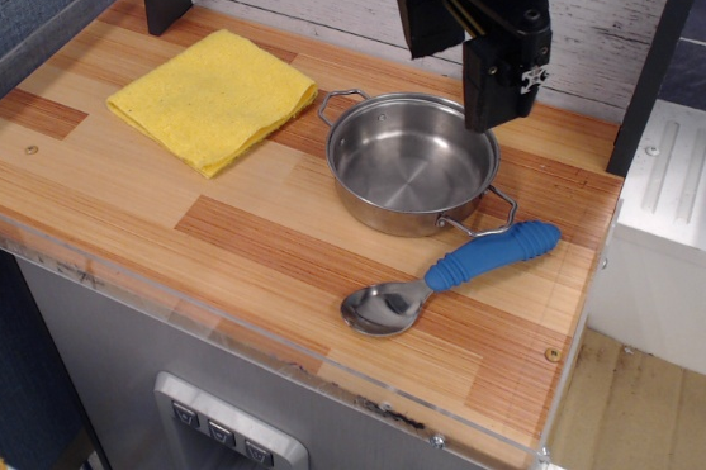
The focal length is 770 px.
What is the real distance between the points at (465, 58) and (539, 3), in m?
0.034
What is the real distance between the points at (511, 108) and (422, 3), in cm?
6.0
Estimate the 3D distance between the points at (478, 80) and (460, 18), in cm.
3.3
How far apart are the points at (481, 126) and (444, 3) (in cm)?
5.3
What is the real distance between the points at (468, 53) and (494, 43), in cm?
1.1
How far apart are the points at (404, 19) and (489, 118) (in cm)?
6.2
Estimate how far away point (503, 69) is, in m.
0.279
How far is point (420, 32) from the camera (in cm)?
34.3
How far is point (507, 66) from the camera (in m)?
0.277
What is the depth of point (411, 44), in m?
0.349
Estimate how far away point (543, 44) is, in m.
0.278
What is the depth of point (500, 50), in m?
0.273
